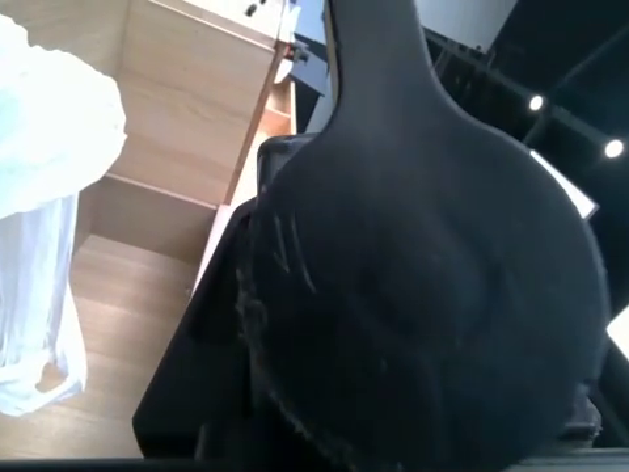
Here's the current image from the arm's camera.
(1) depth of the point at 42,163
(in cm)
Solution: Roughly 31 cm.
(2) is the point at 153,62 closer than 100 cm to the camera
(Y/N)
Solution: Y.
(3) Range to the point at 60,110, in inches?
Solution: Roughly 12 in.
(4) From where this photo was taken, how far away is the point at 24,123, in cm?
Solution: Roughly 30 cm.
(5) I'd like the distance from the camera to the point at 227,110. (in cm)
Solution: Roughly 76 cm.
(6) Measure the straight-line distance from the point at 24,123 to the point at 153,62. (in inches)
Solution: Roughly 18 in.
